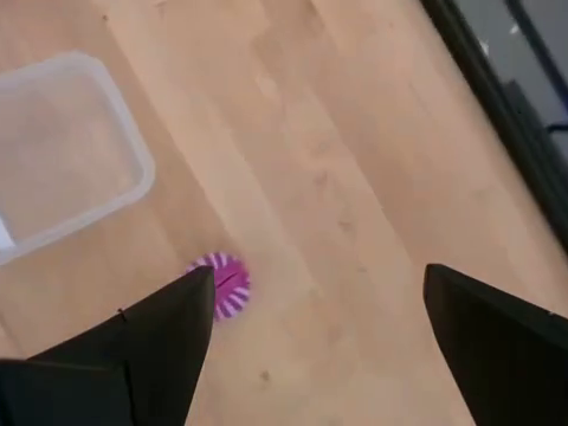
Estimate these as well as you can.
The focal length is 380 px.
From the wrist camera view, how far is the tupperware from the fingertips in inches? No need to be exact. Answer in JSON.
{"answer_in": 12}

